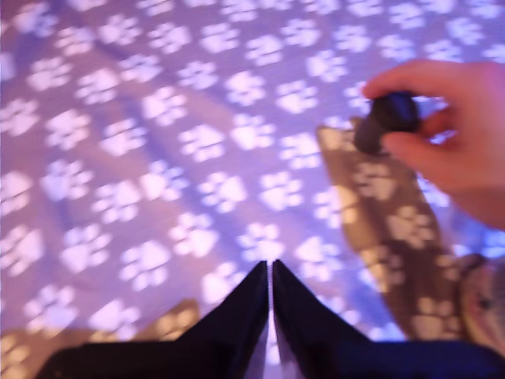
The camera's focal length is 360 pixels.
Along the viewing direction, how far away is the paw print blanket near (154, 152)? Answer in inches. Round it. Approximately 11in.
